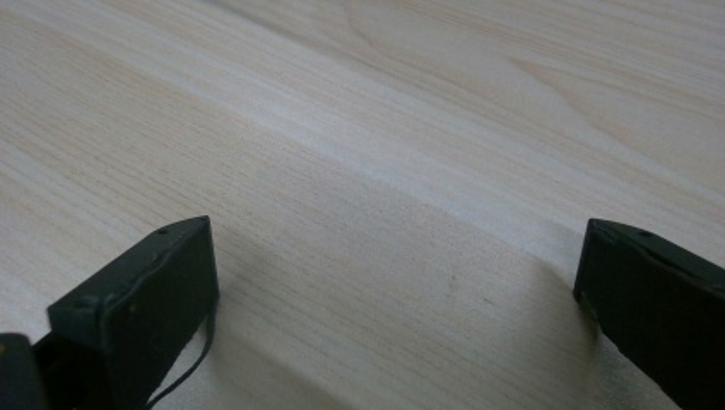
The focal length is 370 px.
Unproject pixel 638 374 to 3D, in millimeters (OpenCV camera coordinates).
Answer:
(67, 41, 89)

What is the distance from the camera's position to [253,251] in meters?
0.104

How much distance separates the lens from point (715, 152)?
0.119m

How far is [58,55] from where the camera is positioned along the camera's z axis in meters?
0.139

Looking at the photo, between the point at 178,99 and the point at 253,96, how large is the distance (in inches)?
1.04

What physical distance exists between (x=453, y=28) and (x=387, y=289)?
10.8cm

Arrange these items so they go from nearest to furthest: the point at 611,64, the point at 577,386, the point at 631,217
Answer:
the point at 577,386 → the point at 631,217 → the point at 611,64

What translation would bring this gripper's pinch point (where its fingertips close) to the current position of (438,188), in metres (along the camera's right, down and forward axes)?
(0.014, -0.011, 0.001)

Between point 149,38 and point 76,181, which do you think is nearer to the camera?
point 76,181

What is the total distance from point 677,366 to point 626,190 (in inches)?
2.55

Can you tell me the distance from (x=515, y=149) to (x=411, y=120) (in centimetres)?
3.5

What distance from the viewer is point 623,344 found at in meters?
0.074

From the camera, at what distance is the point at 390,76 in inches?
5.29

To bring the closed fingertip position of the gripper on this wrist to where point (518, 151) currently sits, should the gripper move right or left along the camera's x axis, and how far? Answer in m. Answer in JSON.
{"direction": "right", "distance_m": 0.042}

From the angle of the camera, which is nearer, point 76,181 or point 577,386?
point 577,386

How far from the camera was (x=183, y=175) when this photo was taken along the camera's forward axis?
4.53 inches

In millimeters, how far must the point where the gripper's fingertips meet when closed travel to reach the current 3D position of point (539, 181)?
48

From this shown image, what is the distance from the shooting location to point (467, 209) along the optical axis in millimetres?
110

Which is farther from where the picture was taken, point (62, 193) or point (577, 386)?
point (62, 193)

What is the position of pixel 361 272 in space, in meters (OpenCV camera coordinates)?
(0.000, 0.018, 0.101)

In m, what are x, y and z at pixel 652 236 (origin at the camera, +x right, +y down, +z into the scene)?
(0.057, 0.006, 0.072)

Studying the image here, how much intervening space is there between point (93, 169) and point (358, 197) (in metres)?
0.084

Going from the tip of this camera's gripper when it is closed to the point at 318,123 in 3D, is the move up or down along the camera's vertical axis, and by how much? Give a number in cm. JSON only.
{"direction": "up", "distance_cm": 3.4}

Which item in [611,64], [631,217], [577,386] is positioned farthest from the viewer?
[611,64]

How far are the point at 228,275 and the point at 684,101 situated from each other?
16.1cm

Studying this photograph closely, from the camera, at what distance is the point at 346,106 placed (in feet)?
0.419

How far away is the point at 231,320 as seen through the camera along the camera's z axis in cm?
9.5
